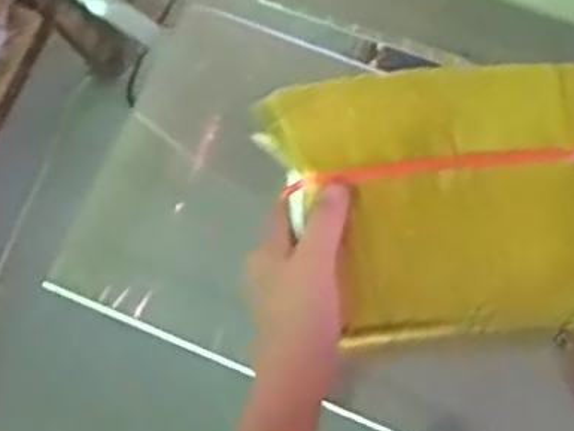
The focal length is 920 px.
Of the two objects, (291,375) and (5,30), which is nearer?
(291,375)

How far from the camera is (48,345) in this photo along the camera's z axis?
4.925 ft

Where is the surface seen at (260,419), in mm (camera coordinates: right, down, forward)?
(-14, 111, 514)

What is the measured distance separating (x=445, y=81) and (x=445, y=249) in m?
0.110

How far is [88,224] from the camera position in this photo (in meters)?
1.527

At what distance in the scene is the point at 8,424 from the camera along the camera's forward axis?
1.483m

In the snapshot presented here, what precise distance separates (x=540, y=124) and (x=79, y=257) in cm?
107.8

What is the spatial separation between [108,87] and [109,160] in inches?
4.83

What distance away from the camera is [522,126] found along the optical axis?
577mm

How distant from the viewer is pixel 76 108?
1.468 meters

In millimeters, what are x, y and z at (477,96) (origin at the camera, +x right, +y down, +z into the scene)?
(123, -77, 581)

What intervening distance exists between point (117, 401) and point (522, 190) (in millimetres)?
1084

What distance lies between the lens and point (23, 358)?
1.493 m

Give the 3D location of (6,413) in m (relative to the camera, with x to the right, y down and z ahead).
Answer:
(-0.426, 0.301, 1.483)

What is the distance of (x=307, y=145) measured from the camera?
0.596m

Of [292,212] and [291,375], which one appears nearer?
[291,375]

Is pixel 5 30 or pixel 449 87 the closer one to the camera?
pixel 449 87

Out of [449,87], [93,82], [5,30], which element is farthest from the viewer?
[93,82]

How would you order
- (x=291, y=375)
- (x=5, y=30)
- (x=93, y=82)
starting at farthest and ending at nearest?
1. (x=93, y=82)
2. (x=5, y=30)
3. (x=291, y=375)

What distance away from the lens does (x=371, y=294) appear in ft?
1.841

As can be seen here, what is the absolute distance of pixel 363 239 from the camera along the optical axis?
1.866 feet

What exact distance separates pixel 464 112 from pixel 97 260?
1.062m

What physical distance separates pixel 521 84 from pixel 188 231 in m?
1.059
